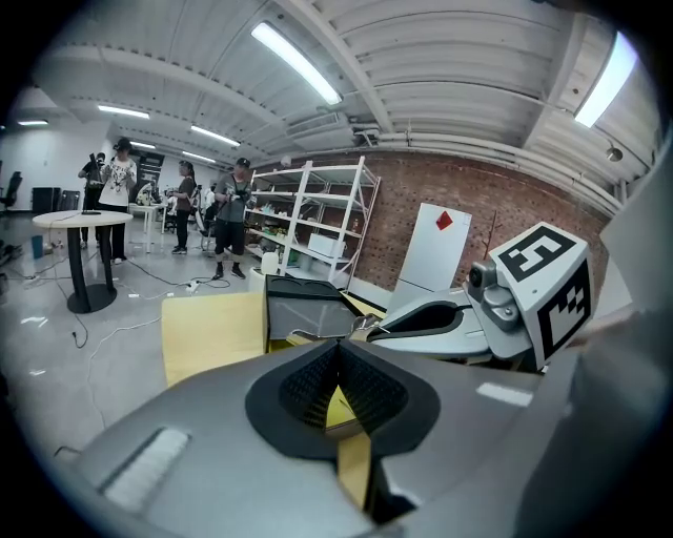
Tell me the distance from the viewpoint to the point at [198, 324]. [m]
0.986
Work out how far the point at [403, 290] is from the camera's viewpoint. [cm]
624.9
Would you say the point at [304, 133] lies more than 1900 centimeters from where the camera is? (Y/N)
N
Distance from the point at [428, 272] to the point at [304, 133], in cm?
1154.0
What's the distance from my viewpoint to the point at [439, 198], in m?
7.234
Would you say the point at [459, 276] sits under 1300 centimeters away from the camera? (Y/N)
Y
